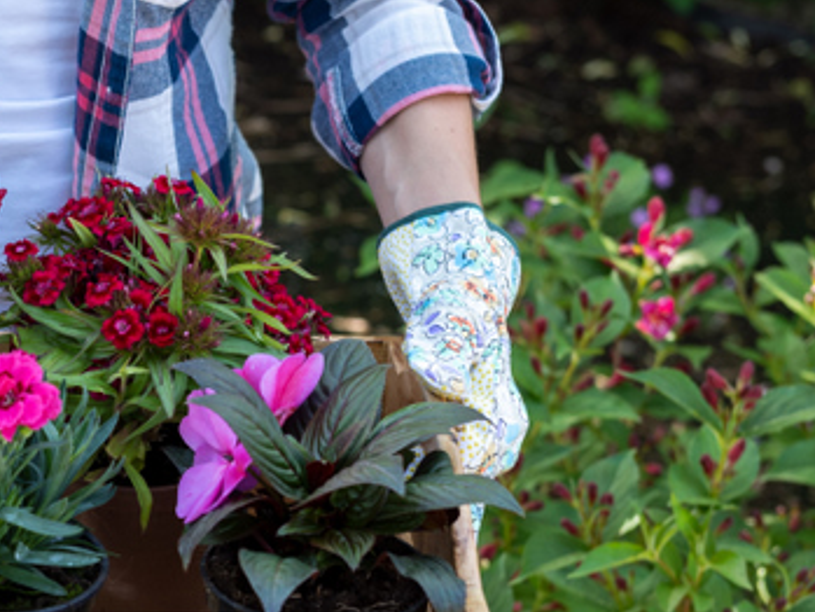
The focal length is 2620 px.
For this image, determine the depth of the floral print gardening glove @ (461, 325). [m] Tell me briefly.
Along the camera's viewing axis, the floral print gardening glove @ (461, 325) is 1.26 m out.

